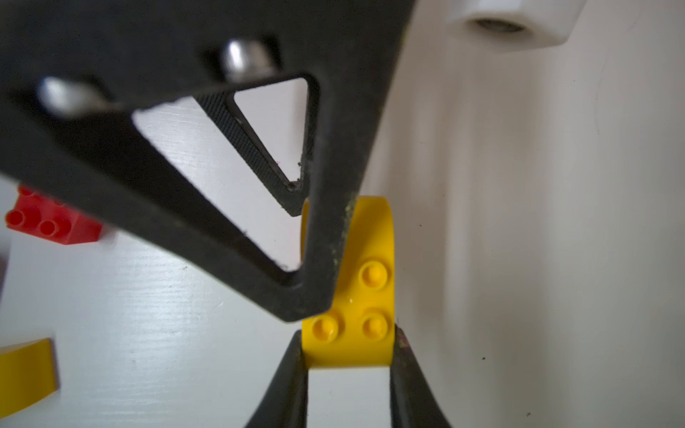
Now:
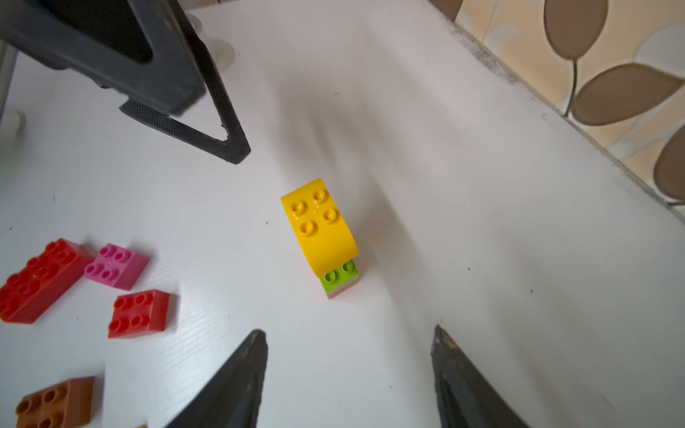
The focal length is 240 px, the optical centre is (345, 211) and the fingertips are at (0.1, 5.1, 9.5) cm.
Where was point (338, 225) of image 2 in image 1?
[379, 342]
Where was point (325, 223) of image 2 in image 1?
[360, 334]
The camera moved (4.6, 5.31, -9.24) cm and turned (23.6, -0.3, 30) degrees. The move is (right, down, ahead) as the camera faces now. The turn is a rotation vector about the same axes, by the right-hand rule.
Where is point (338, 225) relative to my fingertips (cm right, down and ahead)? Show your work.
Same point in image 1: (379, 342)
Lens distortion: small
With the camera's turn undone = (379, 342) rotated by (-23.6, 0.3, -30) degrees = (510, 457)
Parallax in y = 457 − 225 = 232 px
Pixels from centre = 457 − 211 = 246 px
Depth = (focal length × move down − pixels from centre × move ahead) ÷ parallax = (240 × 5.31 − 246 × (-9.24)) ÷ 232 = (1274.4 − (-2273.04)) ÷ 232 = 3547.44 ÷ 232 = 15.3 cm
Right of the camera = (x − centre x) × depth ÷ focal length = (338 − 345) × 15.3 ÷ 240 = -0.4 cm
Down from the camera = (y − centre y) × depth ÷ focal length = (225 − 211) × 15.3 ÷ 240 = 0.9 cm
Offset = (right, down, depth) − fingertips = (-0.4, 0.9, 15.3) − (0.1, 5.1, 9.5) = (-0.5, -4.2, 5.8) cm
If I closed now, would that point be between the fingertips? no
